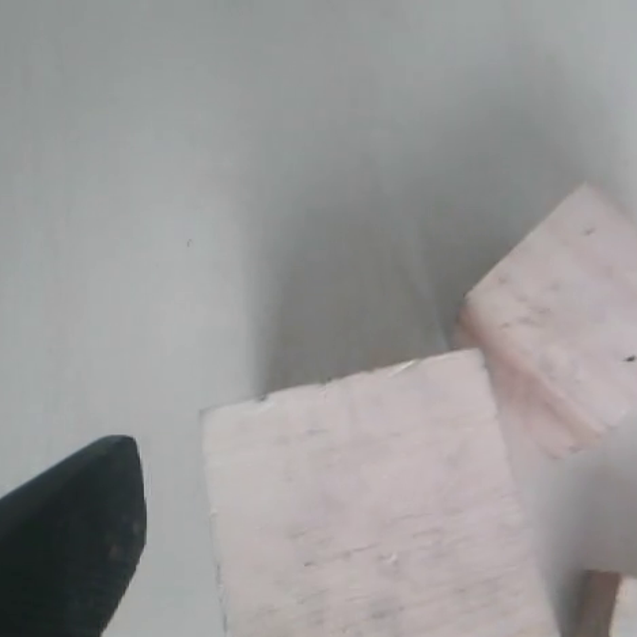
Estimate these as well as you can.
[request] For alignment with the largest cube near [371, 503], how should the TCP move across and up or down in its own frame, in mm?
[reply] Left by 9mm, down by 39mm.
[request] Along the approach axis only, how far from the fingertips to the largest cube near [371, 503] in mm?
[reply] About 44mm.
